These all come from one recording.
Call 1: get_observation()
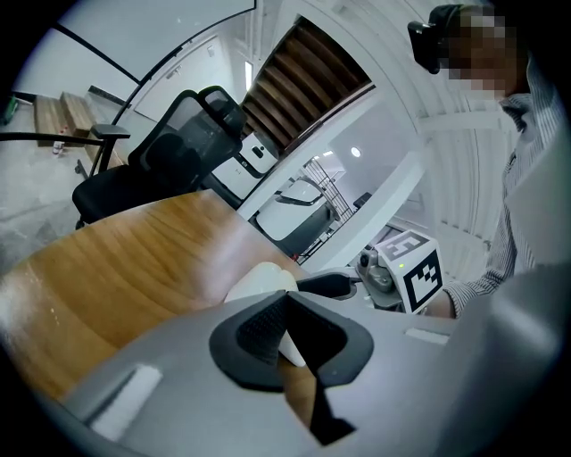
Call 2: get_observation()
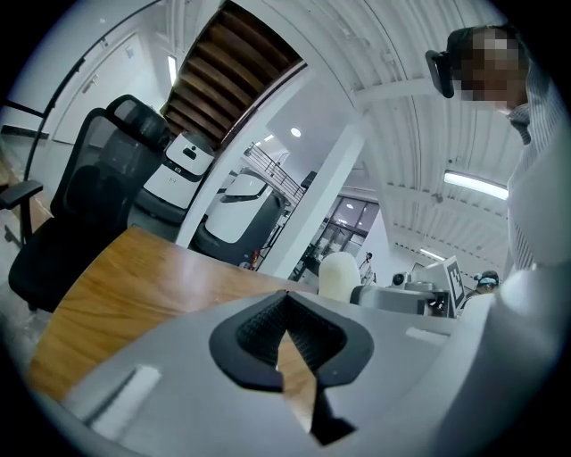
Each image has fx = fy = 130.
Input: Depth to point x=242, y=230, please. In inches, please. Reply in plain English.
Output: The estimated depth of point x=242, y=230 from the camera is 54.2 inches.
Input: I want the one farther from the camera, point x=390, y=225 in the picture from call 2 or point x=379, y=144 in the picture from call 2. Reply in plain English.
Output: Comparing how far point x=390, y=225 in the picture from call 2 and point x=379, y=144 in the picture from call 2 are from the camera, the farther is point x=390, y=225 in the picture from call 2.
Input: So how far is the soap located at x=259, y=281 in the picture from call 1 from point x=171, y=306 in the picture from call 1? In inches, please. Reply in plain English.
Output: A string stretched from the soap located at x=259, y=281 in the picture from call 1 to point x=171, y=306 in the picture from call 1 would measure 3.9 inches.
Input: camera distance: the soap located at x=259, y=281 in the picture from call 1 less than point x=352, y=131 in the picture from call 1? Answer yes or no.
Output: Yes.
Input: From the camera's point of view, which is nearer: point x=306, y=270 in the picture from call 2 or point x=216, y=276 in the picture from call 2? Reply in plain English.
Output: The nearer to the camera, of point x=306, y=270 in the picture from call 2 and point x=216, y=276 in the picture from call 2, is point x=216, y=276 in the picture from call 2.
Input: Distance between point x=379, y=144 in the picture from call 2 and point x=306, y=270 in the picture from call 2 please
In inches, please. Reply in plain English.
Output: A straight line from point x=379, y=144 in the picture from call 2 to point x=306, y=270 in the picture from call 2 would be 88.9 inches long.
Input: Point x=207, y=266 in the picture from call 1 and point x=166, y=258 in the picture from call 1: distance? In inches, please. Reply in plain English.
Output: The distance separating point x=207, y=266 in the picture from call 1 and point x=166, y=258 in the picture from call 1 is roughly 2.5 inches.
